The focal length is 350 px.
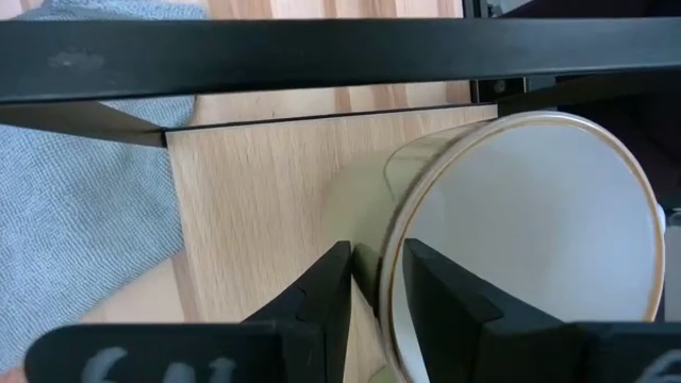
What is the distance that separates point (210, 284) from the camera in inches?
7.43

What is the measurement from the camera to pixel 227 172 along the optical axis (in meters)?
0.185

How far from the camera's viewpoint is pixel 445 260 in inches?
3.49

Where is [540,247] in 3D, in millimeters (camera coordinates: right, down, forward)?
(83, 22, 144)

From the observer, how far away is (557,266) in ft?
0.478

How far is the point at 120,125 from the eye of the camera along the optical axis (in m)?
0.117

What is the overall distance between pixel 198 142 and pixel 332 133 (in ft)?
0.238

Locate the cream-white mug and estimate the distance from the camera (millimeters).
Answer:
(528, 250), 145 millimeters

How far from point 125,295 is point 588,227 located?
0.258 m

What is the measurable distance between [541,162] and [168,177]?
0.631 feet

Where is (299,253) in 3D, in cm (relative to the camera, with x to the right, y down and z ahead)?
(-2.6, 3.4, 20.1)

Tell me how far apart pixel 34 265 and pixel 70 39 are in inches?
8.02

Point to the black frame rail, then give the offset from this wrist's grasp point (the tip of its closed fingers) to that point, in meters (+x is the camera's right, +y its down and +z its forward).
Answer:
(318, 48), offset (-0.014, -0.044, -0.052)

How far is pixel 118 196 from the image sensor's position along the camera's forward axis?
196 millimetres

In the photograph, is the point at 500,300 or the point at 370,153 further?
the point at 370,153

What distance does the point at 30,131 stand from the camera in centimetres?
18.5

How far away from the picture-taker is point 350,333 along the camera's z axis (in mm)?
214

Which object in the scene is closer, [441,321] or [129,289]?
[441,321]

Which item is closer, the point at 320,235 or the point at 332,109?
the point at 320,235
